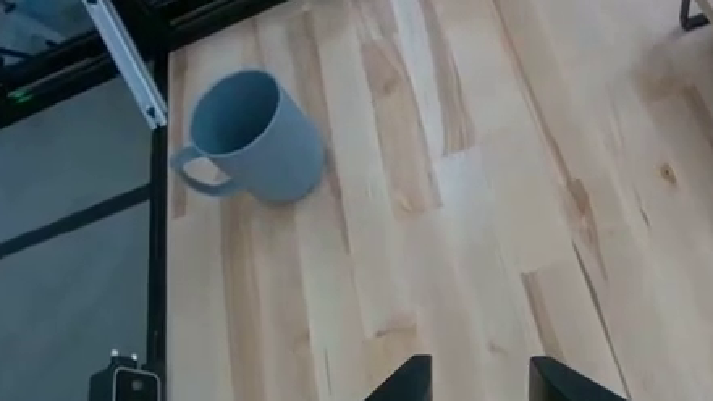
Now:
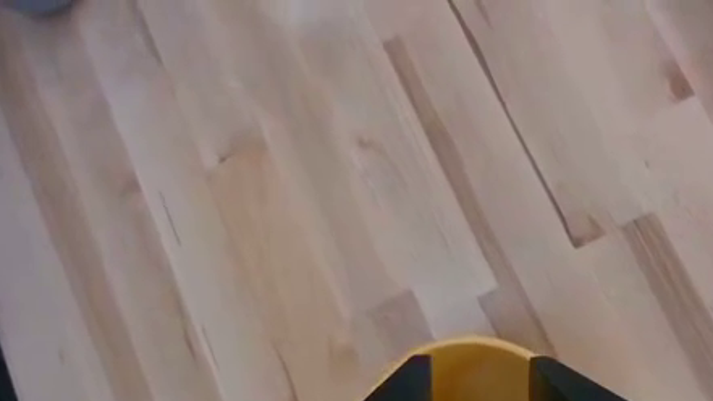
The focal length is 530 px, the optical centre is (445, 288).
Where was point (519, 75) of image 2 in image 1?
[625, 322]
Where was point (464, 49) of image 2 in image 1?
[584, 294]
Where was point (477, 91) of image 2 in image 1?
[590, 327]
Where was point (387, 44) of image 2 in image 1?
[524, 276]
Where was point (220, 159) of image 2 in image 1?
[377, 334]
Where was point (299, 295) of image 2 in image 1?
out of view
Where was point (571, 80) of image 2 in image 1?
[666, 335]
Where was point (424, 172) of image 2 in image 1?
hidden
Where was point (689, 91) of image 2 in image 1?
out of view
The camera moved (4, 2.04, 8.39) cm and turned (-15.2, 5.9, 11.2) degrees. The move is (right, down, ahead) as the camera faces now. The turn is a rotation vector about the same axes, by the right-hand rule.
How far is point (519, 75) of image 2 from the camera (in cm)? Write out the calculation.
Same point in image 1: (625, 322)
Lens distortion: small
Without the rotation = (625, 322) rotated by (15.2, -5.9, -11.2) degrees = (559, 151)
Parallax in y = 151 - 75 = 76 px
Pixels from centre = 151 - 288 = -137 px
Depth = (focal length · move down - pixels from centre · move ahead) / parallax = (530 · 2.04 - (-137) · 8.39) / 76 = (1081.2 - (-1149.43)) / 76 = 2230.63 / 76 = 29.4 cm
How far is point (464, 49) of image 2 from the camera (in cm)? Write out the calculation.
Same point in image 1: (584, 294)
Lens distortion: small
Without the rotation = (584, 294) rotated by (15.2, -5.9, -11.2) degrees = (516, 130)
Parallax in y = 130 - 49 = 81 px
Pixels from centre = 130 - 288 = -158 px
Depth = (focal length · move down - pixels from centre · move ahead) / parallax = (530 · 2.04 - (-158) · 8.39) / 81 = (1081.2 - (-1325.62)) / 81 = 2406.82 / 81 = 29.7 cm
